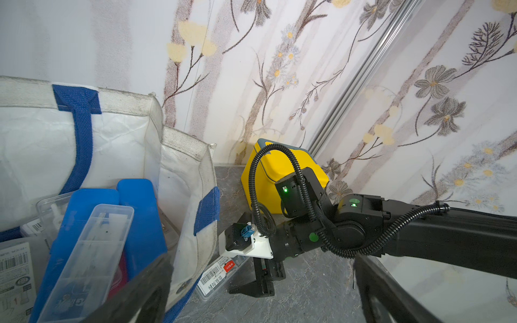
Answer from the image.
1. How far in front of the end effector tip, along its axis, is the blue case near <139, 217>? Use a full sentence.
Only counting the approach direction, the blue case near <139, 217> is forward of the fingertip plane by 141 millimetres.
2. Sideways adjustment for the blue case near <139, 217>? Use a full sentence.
The left/right displacement of the blue case near <139, 217> relative to the tool tip is 183 millimetres to the left.
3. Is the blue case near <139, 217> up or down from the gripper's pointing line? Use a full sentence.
In the end effector's frame, the vertical direction toward the blue case near <139, 217> is down.
